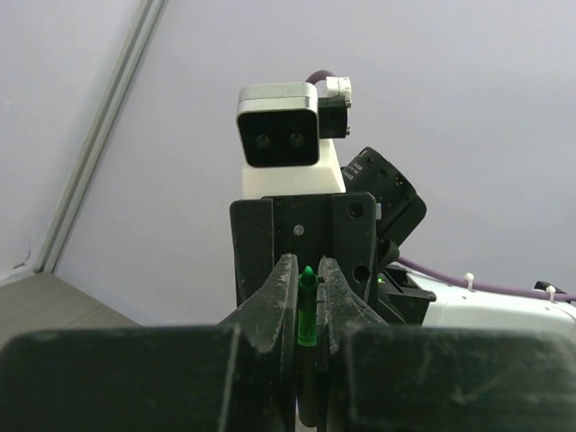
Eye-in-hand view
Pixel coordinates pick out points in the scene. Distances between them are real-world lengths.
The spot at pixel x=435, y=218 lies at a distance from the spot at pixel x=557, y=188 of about 8.6 inches.
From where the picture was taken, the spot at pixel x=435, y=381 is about 1.2 inches away.
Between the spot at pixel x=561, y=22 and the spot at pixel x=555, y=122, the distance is 6.5 inches.
